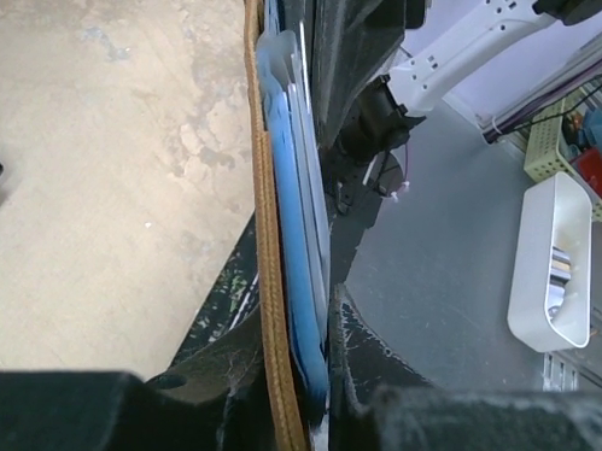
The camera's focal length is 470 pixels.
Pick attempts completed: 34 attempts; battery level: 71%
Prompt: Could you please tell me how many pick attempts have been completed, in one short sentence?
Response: 34 pick attempts have been completed.

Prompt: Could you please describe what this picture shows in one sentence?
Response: A brown, stitched item holding blue and whitish flat pieces is seen edge-on close to the camera between dark gripper fingers, with a grey surface, a white robot arm part and some containers behind it.

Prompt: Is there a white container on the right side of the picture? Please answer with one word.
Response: Yes

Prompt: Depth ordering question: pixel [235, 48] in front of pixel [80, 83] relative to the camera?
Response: no

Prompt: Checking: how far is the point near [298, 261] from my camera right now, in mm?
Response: 83

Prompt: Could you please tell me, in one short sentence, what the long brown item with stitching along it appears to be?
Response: It appears to be a brown wallet or card holder seen edge-on.

